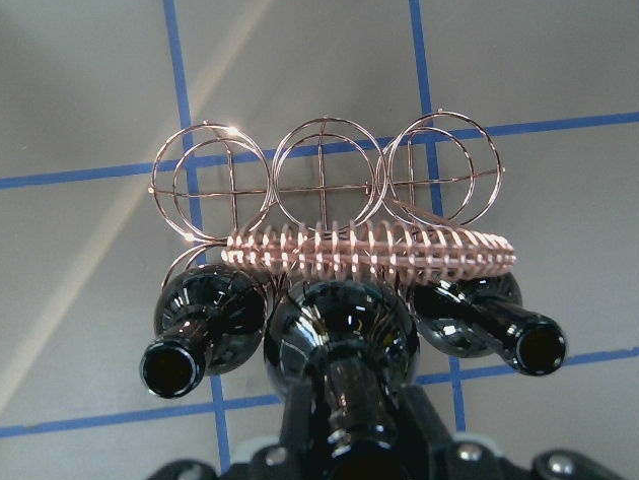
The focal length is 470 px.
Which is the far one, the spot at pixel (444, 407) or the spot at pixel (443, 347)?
The spot at pixel (444, 407)

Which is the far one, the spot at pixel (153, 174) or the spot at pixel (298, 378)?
The spot at pixel (153, 174)

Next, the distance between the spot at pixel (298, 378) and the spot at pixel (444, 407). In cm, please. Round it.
Approximately 33 centimetres

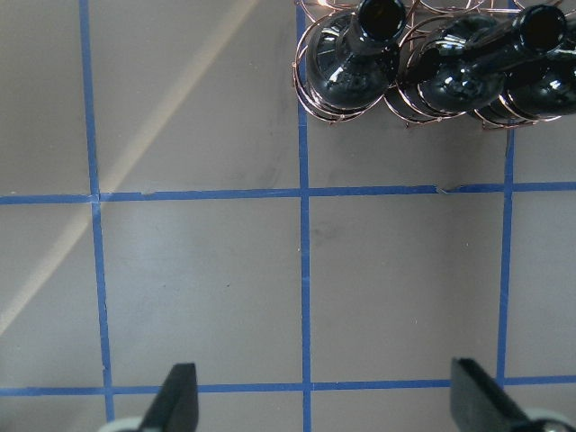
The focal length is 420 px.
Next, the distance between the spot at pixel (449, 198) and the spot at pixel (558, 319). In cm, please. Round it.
Approximately 20 centimetres

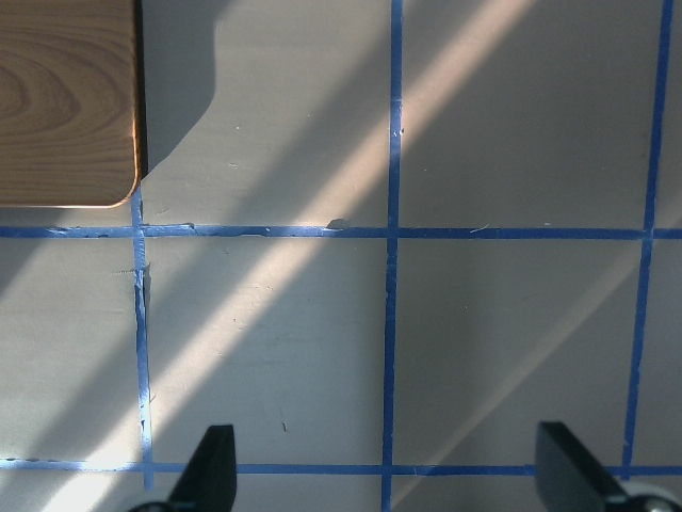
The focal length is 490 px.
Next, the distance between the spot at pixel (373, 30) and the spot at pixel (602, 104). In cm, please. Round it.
Approximately 22 centimetres

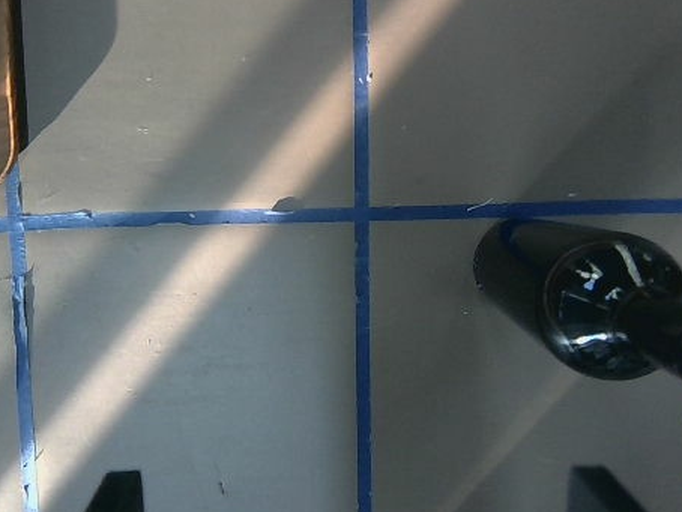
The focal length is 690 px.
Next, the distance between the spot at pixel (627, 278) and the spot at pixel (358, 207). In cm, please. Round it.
Approximately 20 centimetres

